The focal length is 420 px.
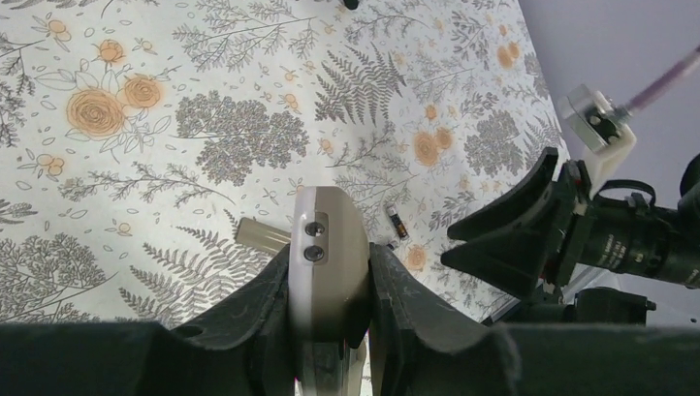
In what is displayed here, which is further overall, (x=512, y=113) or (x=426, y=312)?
(x=512, y=113)

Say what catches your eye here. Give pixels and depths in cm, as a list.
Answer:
- remote control (326, 240): 11.0 cm

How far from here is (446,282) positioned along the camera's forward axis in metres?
0.515

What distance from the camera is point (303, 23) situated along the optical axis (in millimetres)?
460

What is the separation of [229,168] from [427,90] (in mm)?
305

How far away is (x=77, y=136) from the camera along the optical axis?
12.28 inches

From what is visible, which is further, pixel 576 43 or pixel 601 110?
pixel 576 43

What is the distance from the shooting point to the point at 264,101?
0.412 m

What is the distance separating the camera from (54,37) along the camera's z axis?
31.6 cm

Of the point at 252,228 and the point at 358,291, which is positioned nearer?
the point at 358,291

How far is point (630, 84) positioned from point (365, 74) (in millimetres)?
485

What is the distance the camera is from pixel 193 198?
0.354 metres

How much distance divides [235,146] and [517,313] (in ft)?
1.428

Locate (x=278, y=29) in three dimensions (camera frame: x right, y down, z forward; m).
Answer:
(-0.075, -0.178, 0.439)

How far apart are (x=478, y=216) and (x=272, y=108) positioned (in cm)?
22.5

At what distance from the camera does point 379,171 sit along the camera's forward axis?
0.484 m

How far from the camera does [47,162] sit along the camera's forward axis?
0.298 m

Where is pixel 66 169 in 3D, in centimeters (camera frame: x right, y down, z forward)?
(-21.0, -2.1, 30.4)
